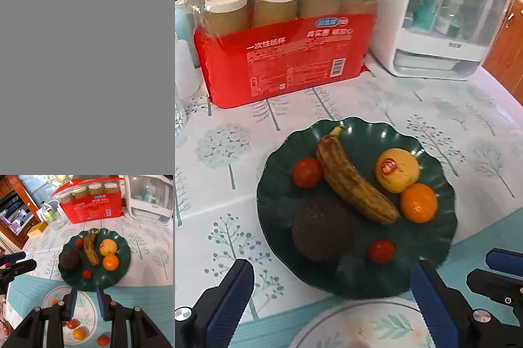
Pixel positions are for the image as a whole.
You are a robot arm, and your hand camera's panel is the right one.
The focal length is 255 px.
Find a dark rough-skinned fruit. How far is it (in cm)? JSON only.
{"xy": [322, 229], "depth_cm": 23.3}
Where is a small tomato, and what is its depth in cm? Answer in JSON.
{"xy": [307, 172], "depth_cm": 29.4}
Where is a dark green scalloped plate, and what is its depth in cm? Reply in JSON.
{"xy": [438, 182], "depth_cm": 31.4}
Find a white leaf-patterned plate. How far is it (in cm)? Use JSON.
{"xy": [314, 335], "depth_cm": 23.5}
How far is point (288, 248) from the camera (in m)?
0.26
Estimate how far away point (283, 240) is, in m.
0.26
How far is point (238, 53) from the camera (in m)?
0.29
